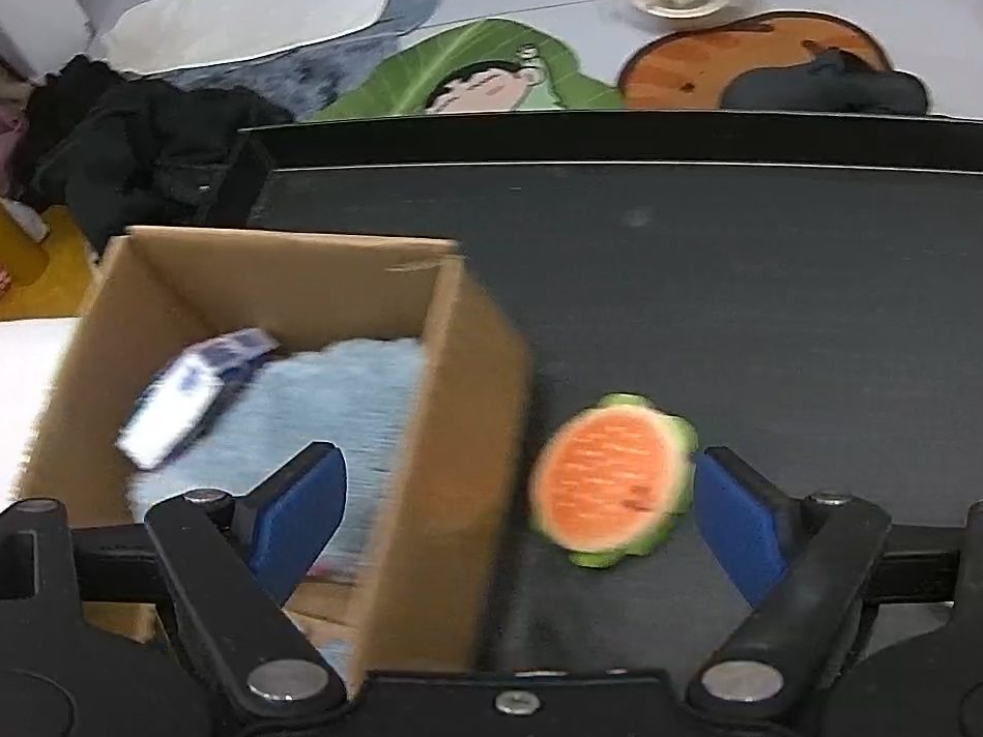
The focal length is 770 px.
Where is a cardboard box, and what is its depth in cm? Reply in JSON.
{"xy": [466, 419], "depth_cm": 24.7}
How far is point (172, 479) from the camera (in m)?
0.254
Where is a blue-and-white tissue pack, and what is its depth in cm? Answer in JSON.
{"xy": [192, 404], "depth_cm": 26.0}
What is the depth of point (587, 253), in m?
0.352
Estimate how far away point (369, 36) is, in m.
1.261
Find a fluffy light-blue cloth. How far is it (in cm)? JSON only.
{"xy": [331, 409], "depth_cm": 26.0}
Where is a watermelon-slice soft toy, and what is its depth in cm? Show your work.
Pixel: (611, 481)
Edges: (558, 546), (670, 415)
Span in the image = sqrt((670 - 558)**2 + (546 - 415)**2) = 172 px
True span ~ 6.2 cm
Distance = focal length * true span / span in the image = 770 * 6.2 / 172 = 27.8 cm
